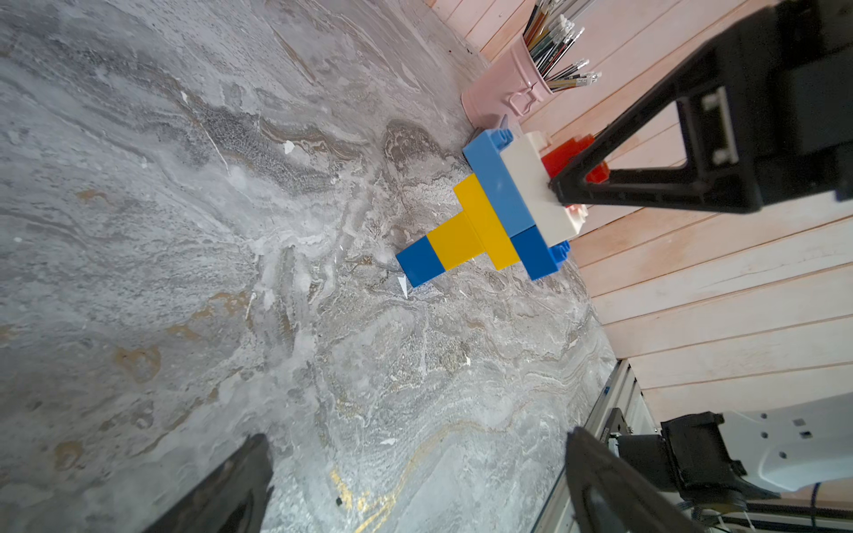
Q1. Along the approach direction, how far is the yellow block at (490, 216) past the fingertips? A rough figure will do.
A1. 5 in.

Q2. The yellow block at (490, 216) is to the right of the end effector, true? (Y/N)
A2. Y.

